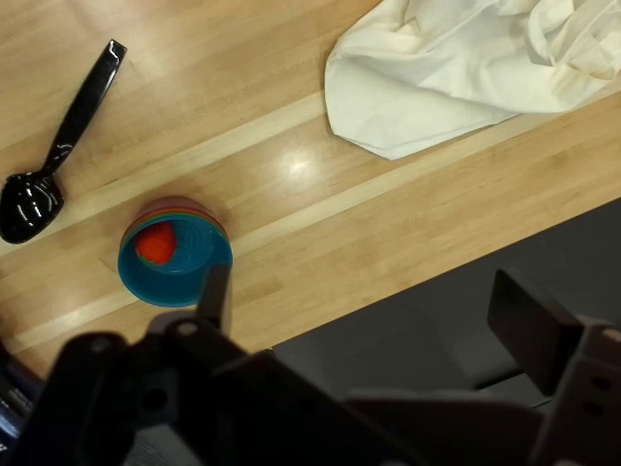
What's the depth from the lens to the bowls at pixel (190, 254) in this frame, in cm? 56.3
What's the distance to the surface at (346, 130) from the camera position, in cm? 53.2
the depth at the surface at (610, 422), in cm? 8.3
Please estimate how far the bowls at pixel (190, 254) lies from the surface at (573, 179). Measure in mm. 525
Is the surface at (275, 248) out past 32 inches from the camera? no
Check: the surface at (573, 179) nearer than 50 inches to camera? yes
